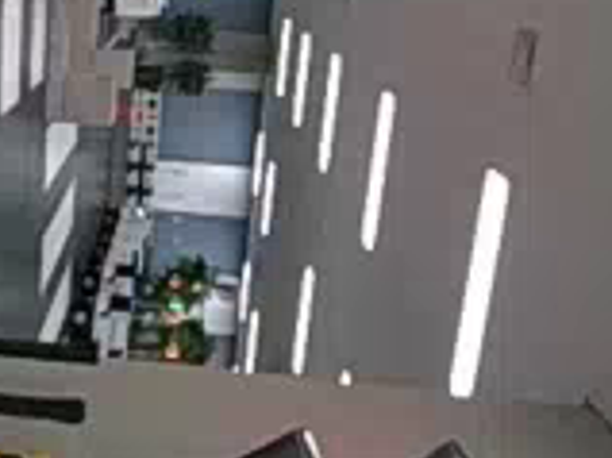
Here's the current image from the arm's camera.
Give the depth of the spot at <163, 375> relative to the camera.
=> ~10.2 ft
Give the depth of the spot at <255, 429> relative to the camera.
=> ~9.4 ft
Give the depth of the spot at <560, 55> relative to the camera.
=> ~12.5 ft
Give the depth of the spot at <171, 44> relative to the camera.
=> ~43.9 ft
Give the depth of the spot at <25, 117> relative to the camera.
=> ~17.9 ft
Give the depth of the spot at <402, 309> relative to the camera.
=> ~19.2 ft
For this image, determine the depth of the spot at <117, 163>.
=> ~42.5 ft
